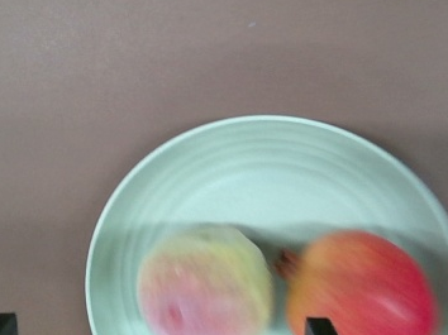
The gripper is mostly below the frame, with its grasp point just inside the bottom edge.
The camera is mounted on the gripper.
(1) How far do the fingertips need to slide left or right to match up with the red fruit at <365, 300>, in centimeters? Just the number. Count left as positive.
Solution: -9.8
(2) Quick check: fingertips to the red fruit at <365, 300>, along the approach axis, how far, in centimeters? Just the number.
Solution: 8.5
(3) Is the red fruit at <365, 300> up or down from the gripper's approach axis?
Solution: down
